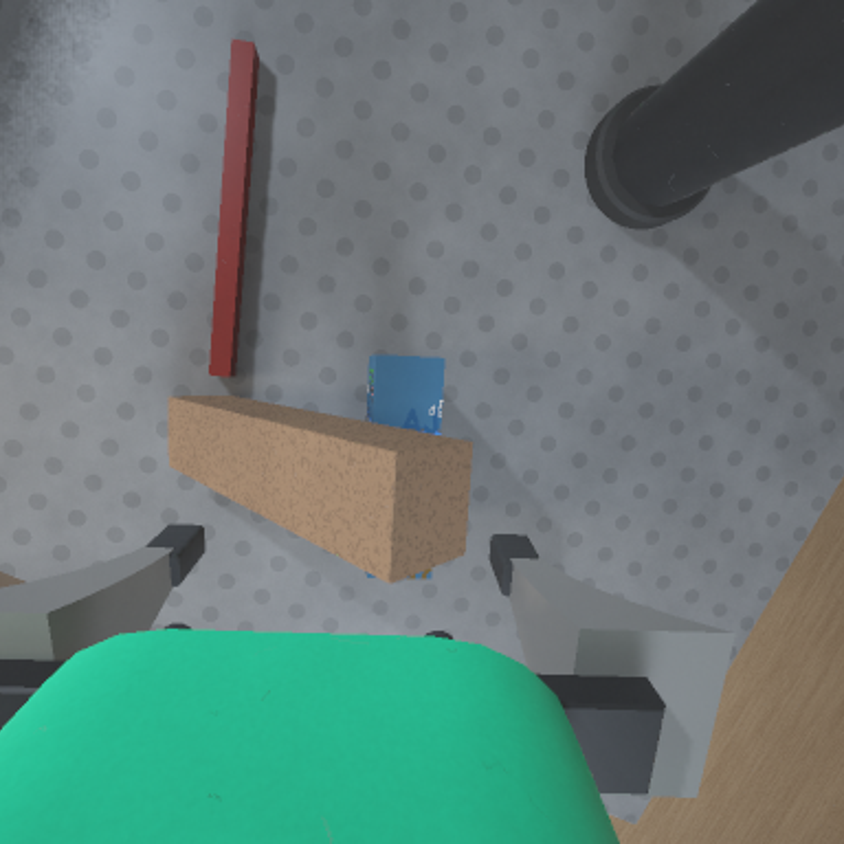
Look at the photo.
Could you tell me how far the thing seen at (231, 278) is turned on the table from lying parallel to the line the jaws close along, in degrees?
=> 85 degrees
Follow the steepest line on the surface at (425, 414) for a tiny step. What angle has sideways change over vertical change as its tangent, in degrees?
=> 90 degrees
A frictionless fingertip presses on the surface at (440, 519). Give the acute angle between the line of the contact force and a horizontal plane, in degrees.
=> 51 degrees
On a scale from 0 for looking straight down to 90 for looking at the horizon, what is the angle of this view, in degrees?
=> 11 degrees
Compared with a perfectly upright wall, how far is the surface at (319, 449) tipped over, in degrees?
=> 39 degrees
